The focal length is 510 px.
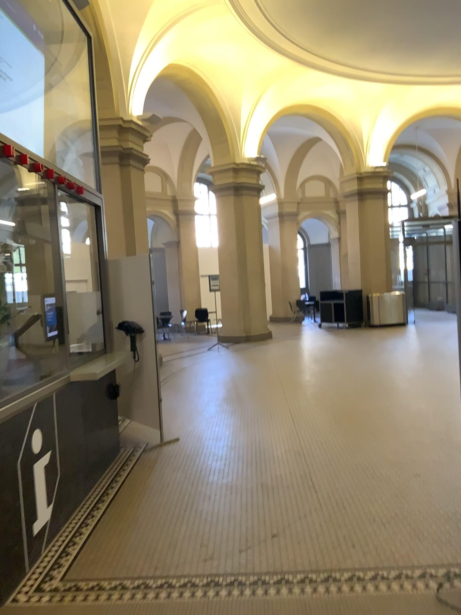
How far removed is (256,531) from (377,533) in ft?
2.43

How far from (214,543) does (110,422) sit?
1.94 meters

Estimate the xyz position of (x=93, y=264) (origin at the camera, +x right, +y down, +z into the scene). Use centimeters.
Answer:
(-130, -35, 493)

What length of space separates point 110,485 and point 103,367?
37.3 inches

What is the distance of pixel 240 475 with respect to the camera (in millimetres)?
4215

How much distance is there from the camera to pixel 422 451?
448cm

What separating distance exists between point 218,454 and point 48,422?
1.93m

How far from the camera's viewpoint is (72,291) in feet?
13.6

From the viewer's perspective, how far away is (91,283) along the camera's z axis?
4.85 metres

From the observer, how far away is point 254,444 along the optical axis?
4953 mm

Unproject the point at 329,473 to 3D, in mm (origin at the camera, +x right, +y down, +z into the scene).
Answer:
(803, 1391, 4141)

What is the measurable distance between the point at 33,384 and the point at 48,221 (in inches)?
48.2

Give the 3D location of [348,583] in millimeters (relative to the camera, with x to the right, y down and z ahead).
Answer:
(613, 1462, 2652)

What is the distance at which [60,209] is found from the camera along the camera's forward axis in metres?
3.76

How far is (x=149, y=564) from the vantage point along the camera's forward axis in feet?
9.69

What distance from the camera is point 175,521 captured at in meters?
3.47

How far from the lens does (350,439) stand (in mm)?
4914

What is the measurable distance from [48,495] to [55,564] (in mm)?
452
